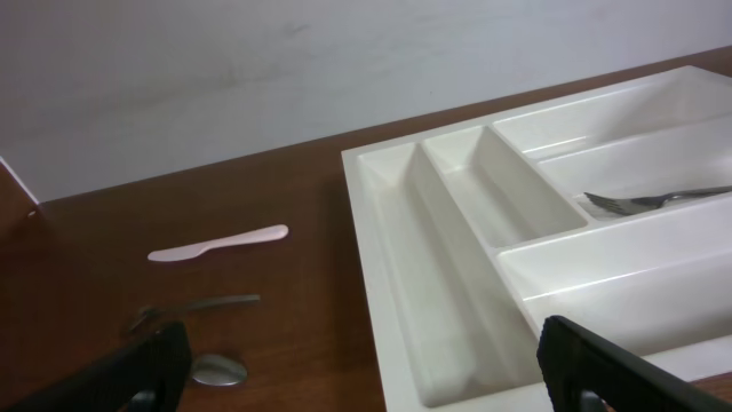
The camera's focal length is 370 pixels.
### What's the offset between my fingertips and the spoon located at (217, 371), per axis of my own frame?
A: 113 mm to the left, then 163 mm down, then 125 mm forward
B: 113 mm to the right, then 163 mm down, then 125 mm forward
C: 113 mm to the right, then 163 mm up, then 125 mm forward
D: 113 mm to the left, then 163 mm up, then 125 mm forward
A

### What lateral offset do the fingertips have to make up to be aligned with the shiny metal utensil located at (623, 206)?
A: 237 mm to the left
B: 237 mm to the right
B

### Determine the axial distance between the fingertips and the shiny metal utensil located at (623, 206).
A: 116 mm
B: 236 mm
B

